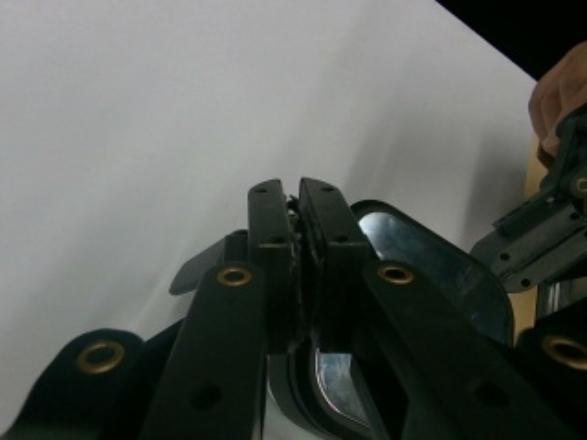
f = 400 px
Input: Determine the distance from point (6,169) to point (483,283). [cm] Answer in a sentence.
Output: It's about 19.0cm.
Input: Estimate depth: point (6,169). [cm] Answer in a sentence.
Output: It's 16.2cm away.
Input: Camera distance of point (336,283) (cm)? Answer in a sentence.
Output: I'd estimate 8.4cm.
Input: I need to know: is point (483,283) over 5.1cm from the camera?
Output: Yep.
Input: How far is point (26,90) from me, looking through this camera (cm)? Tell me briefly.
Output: 17.7cm.
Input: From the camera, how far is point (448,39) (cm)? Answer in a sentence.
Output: I'd say 36.8cm.
